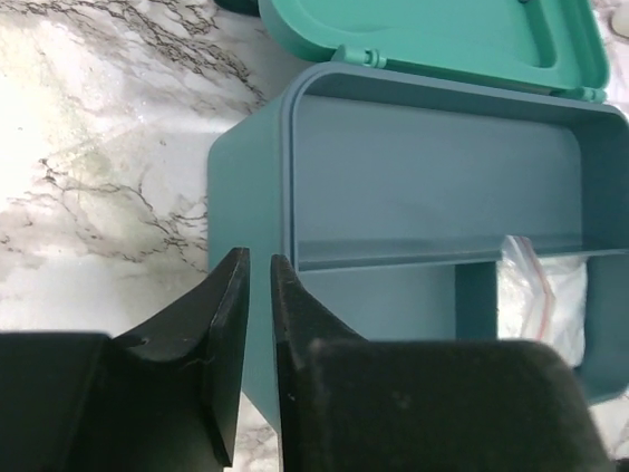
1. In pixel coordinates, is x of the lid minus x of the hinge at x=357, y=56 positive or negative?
positive
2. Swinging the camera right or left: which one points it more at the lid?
right
